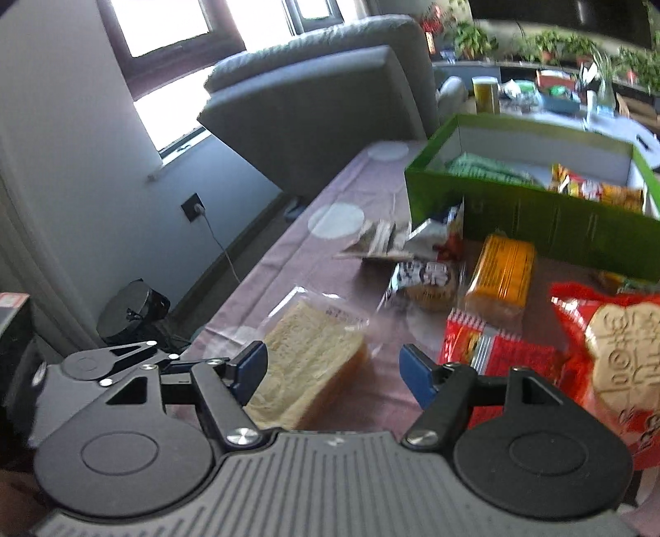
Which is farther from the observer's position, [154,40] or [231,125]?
[154,40]

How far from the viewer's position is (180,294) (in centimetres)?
102.3

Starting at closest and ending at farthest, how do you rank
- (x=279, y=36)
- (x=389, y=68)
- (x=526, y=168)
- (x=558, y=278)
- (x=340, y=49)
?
(x=558, y=278) → (x=526, y=168) → (x=389, y=68) → (x=340, y=49) → (x=279, y=36)

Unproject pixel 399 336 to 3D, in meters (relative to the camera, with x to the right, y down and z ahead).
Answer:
(0.049, 0.046, 0.223)

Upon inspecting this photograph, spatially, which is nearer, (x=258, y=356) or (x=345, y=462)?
(x=345, y=462)

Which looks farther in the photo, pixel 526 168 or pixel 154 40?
pixel 154 40

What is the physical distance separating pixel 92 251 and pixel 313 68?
0.78 metres

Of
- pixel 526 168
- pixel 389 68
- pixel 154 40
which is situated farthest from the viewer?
pixel 154 40

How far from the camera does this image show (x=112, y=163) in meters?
0.72

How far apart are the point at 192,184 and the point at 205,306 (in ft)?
1.50

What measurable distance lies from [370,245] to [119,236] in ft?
2.85

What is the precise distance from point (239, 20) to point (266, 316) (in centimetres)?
161.4

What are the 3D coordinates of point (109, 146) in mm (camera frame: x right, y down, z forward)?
(-686, -391, 692)

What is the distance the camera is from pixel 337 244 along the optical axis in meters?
0.32

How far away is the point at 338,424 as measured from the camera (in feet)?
0.61

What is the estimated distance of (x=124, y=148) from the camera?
2.433ft

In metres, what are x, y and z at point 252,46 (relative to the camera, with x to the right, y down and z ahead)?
(-0.420, -1.173, 1.222)

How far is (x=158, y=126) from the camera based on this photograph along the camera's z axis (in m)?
0.92

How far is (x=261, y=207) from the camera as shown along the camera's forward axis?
1366mm

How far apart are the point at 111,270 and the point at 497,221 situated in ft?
3.22

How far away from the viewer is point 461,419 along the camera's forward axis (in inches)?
2.50

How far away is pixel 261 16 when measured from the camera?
120.3cm

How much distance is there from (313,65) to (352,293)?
0.49 meters
